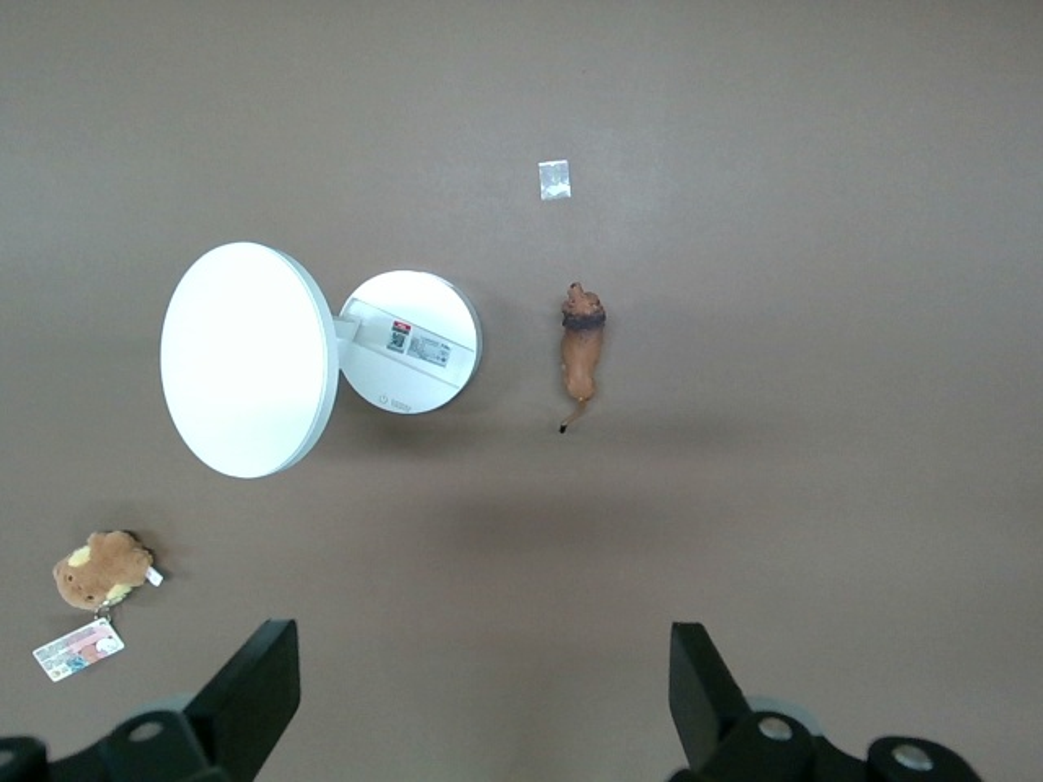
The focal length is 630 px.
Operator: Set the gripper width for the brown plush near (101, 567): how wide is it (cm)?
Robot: 5.9 centimeters
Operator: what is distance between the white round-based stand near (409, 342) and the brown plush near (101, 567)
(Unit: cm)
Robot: 35.9 centimeters
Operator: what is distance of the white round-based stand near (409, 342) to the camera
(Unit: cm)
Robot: 52.0 centimeters
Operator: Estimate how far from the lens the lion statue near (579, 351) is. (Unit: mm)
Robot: 487 millimeters
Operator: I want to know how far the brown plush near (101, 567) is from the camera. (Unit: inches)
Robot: 22.5 inches
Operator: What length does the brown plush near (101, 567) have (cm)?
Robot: 8.4 centimeters
